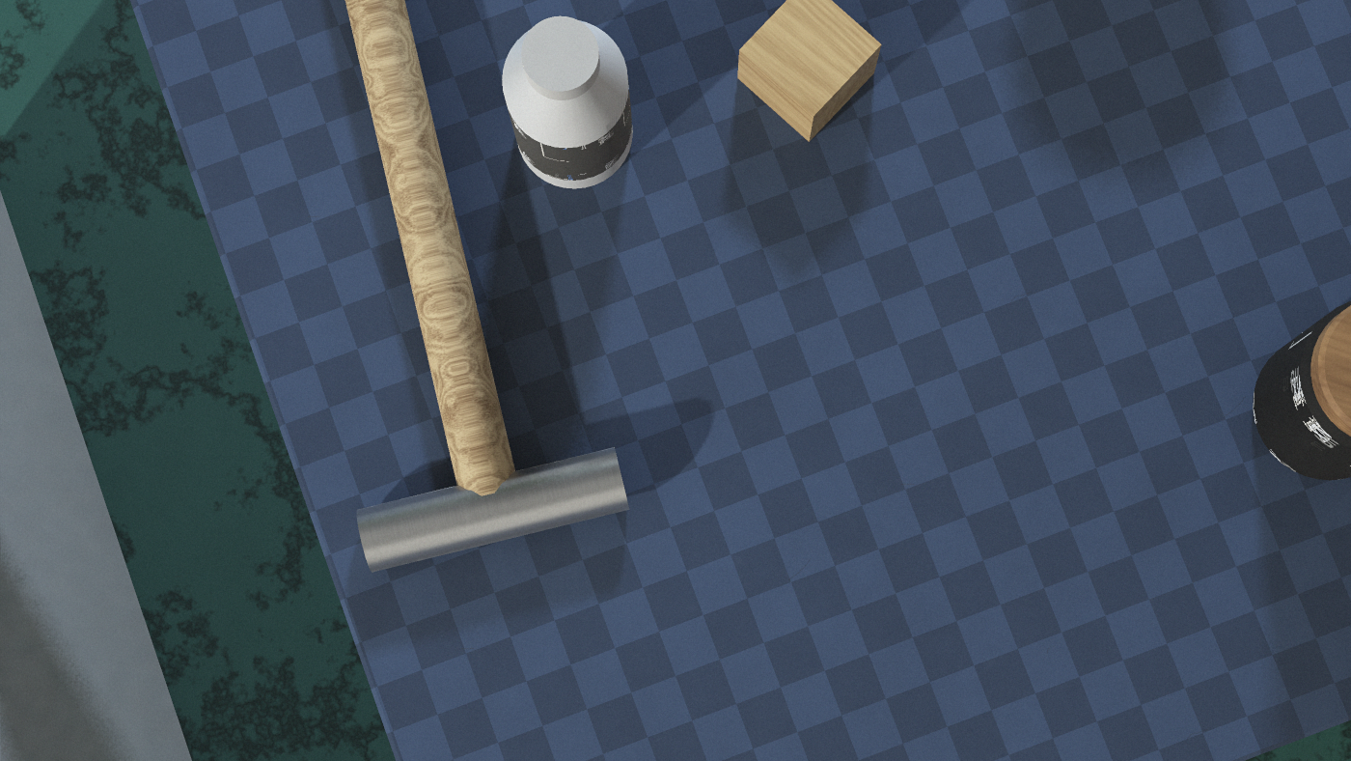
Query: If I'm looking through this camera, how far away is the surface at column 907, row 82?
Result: 106.4 cm
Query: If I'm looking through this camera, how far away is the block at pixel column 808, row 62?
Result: 102.3 cm
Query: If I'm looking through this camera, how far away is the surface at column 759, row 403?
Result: 104.3 cm
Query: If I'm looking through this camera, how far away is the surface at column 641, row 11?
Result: 107.0 cm
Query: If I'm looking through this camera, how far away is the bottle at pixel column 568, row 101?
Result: 96.0 cm
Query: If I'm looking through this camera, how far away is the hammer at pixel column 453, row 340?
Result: 102.2 cm
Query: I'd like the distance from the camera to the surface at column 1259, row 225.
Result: 105.3 cm
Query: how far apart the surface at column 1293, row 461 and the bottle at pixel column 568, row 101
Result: 33.4 cm
